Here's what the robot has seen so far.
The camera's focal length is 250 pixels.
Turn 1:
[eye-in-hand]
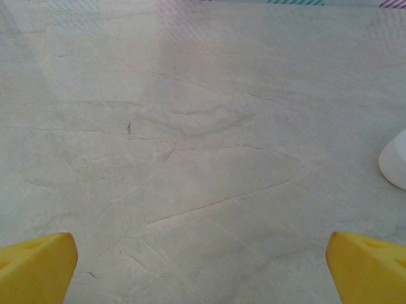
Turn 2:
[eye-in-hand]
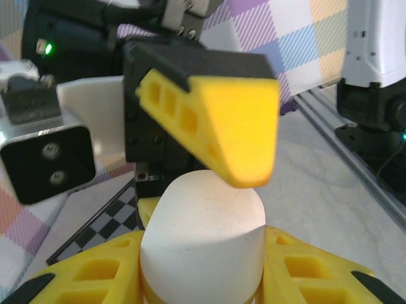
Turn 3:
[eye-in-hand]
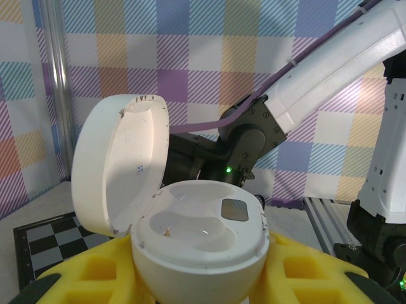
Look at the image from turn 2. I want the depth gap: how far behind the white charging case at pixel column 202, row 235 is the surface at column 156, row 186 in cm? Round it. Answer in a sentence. The surface at column 156, row 186 is farther by 8cm.
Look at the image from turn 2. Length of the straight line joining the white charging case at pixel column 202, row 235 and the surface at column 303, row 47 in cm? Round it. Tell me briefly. Estimated: 67cm.
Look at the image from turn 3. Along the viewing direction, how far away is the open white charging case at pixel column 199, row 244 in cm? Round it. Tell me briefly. Approximately 7cm.
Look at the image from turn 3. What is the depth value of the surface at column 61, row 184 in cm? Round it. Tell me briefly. Maybe 74cm.
